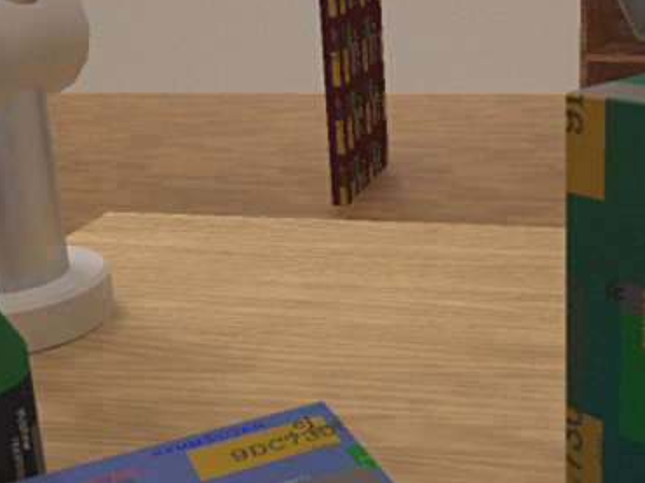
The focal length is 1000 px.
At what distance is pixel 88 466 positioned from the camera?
45.5cm

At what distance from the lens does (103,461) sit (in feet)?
1.503

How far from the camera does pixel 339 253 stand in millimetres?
784

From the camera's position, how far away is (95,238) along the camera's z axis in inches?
34.04

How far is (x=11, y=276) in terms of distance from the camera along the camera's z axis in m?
0.650

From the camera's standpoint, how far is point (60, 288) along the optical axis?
655 mm
